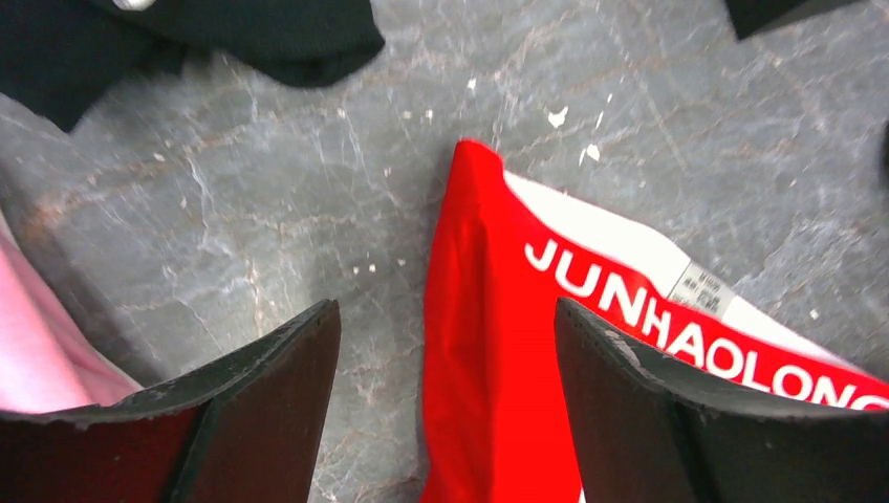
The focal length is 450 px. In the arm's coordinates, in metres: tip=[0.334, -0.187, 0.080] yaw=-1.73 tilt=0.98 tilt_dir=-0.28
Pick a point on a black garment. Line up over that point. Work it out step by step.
Black garment: at (76, 42)
Going straight down, the gripper lands at: (425, 305)
Offset right in the image ≈ -0.123 m
Offset up in the image ≈ 0.090 m
Image right, in the arm's axes = (cos(yaw), sin(yaw)) = (cos(-1.73), sin(-1.73)) = (-0.159, -0.987)
Image up, in the arm's axes = (-sin(yaw), cos(yaw)) = (0.987, -0.159)
Move = offset right × image right + offset up × image up = -0.123 × (-0.159, -0.987) + 0.090 × (0.987, -0.159) = (0.108, 0.107) m
Goal = tip + move = (0.334, -0.187) + (0.108, 0.107) = (0.442, -0.080) m
Distance to move = √(0.108² + 0.107²) = 0.152 m
Lined up to begin with (within 0.02 m)? 0.152 ≥ 0.02, so no
